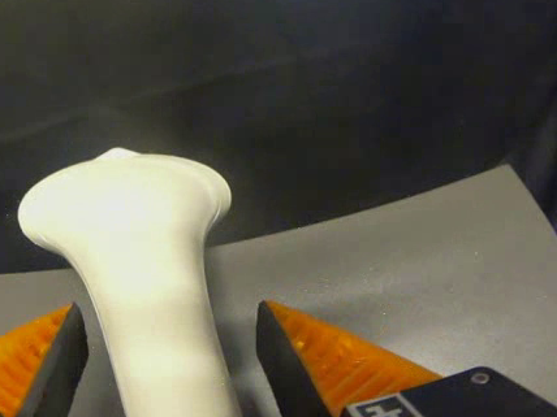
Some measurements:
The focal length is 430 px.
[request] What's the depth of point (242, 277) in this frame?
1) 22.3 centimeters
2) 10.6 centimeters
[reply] 1
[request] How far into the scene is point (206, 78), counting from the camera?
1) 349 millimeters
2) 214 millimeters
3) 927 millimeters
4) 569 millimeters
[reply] 4
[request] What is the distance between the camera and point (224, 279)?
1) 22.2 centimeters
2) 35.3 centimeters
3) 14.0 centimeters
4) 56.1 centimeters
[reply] 1
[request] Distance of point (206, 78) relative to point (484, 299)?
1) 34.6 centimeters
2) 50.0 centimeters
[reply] 2
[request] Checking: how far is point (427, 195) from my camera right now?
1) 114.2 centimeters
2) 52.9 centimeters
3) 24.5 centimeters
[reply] 3
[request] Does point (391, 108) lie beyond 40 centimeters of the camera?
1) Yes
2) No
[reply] 1
